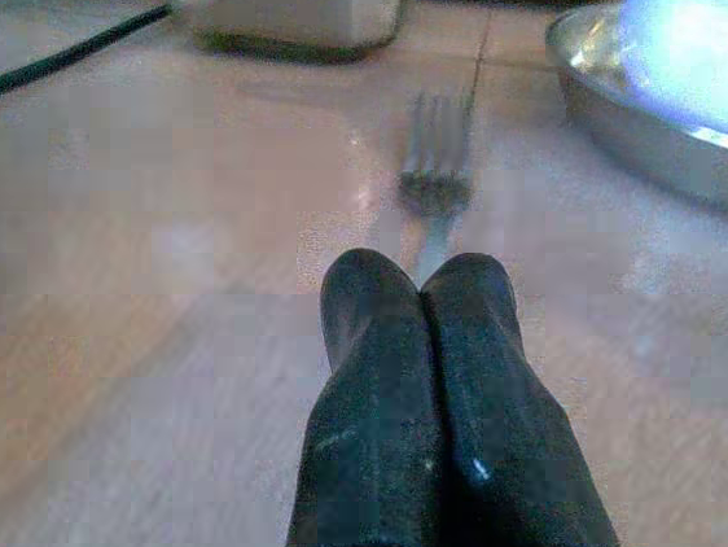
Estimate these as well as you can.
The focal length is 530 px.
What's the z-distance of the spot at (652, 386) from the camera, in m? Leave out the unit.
0.118
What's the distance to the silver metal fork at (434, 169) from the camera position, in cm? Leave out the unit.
18.1
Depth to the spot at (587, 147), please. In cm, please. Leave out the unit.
19.9
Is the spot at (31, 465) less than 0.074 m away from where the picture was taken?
Nope
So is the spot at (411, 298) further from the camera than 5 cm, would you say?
Yep
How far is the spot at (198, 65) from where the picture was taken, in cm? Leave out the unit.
24.1
